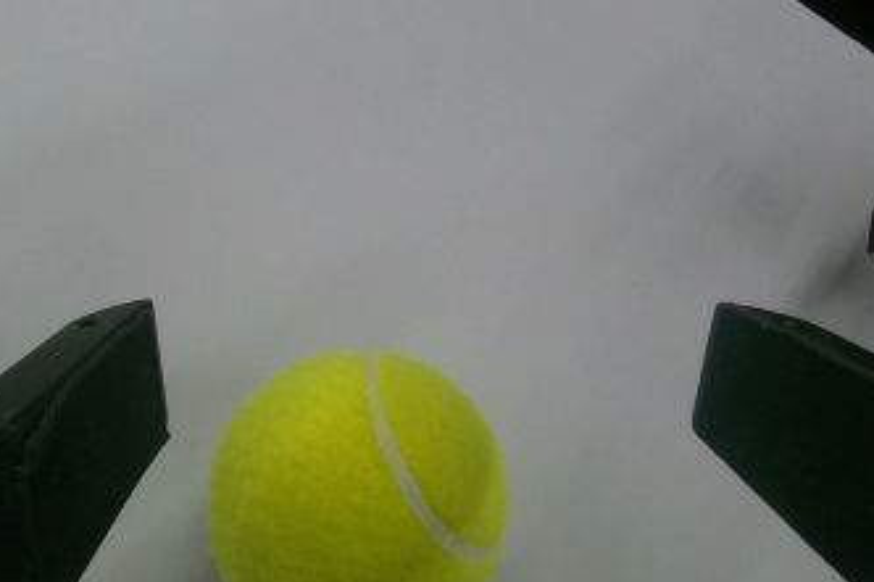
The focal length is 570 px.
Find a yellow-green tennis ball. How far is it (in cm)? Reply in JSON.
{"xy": [359, 480], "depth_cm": 10.2}
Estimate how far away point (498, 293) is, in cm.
20.7
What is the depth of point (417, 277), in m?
0.20
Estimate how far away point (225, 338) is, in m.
0.18
